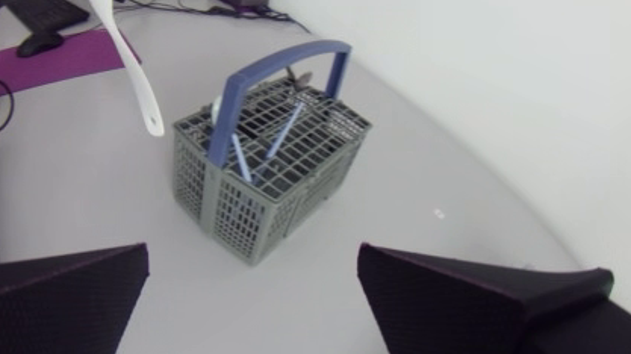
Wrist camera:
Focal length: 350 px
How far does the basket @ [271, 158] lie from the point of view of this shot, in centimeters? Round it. 34 cm
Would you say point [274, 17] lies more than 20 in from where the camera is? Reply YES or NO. YES
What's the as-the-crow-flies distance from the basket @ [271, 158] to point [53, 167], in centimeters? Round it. 32 cm
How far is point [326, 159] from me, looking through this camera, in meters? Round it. 0.37 m
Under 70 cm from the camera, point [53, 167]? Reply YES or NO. YES
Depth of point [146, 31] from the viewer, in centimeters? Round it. 76 cm
